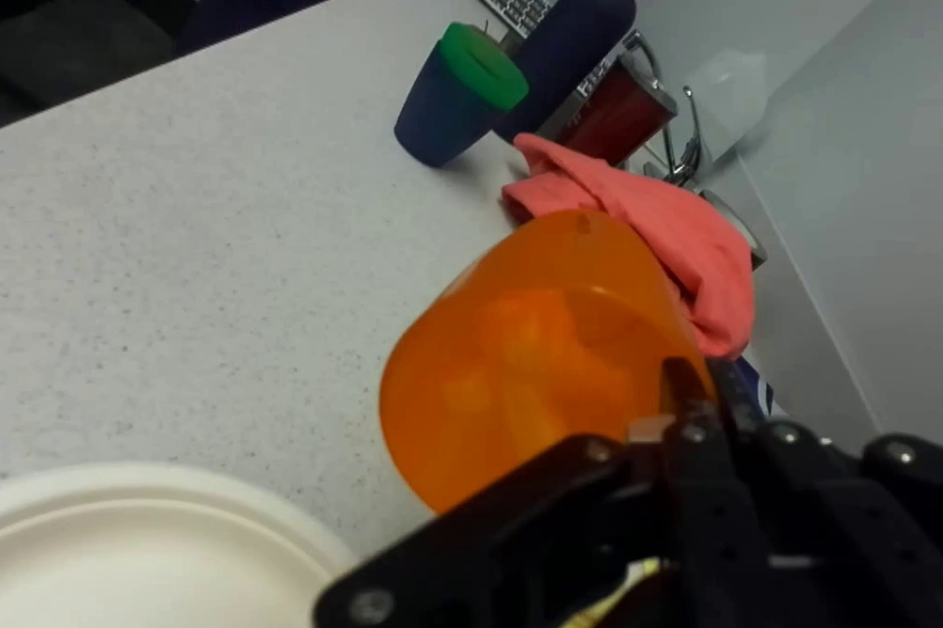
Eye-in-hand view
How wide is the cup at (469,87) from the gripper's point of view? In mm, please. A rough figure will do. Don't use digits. sixty-eight millimetres
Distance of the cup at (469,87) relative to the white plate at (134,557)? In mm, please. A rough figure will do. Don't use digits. four hundred two millimetres
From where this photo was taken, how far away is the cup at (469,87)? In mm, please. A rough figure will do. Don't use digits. five hundred twenty-four millimetres
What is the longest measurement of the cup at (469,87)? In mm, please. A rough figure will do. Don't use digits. one hundred fourteen millimetres
